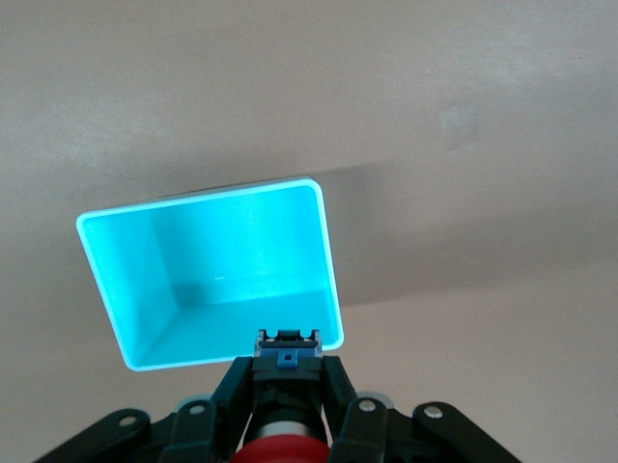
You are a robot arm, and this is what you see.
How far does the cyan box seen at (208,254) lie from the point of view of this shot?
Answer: 29.1 cm
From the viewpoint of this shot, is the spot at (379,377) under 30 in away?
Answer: yes
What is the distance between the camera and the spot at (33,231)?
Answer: 29.0 cm
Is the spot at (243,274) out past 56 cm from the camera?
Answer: no
